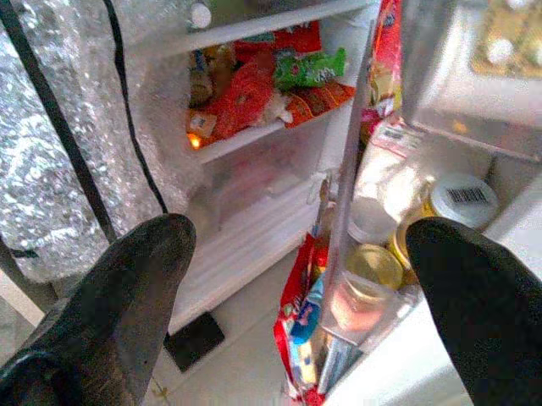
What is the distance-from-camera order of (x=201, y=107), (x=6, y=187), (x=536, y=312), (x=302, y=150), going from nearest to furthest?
(x=536, y=312)
(x=6, y=187)
(x=201, y=107)
(x=302, y=150)

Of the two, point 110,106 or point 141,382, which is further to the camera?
point 110,106

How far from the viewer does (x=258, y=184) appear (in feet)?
2.911

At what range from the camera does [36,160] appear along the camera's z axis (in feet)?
0.905

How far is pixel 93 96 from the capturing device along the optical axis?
26.7 cm

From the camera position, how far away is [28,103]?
0.817ft

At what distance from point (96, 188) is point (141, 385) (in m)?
0.280

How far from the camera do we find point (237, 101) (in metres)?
0.641

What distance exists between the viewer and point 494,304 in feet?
0.225

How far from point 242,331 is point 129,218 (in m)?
0.605

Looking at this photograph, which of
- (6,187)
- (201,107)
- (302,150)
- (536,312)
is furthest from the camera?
(302,150)

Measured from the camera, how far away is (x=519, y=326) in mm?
63

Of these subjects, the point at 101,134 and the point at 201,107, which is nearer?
the point at 101,134

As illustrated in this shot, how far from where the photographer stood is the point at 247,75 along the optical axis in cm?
64.5

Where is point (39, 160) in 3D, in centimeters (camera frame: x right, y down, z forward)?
(-18.9, -3.4, 27.7)

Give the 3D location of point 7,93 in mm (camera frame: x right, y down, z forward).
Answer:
(-185, -76, 239)

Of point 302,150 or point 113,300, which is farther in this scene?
point 302,150

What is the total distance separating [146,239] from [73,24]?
229mm

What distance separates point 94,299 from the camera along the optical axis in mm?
62

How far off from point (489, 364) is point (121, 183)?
0.318 meters

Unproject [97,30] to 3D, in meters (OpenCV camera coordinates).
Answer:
(-0.130, -0.129, 0.254)

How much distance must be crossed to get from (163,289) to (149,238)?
0.51 inches
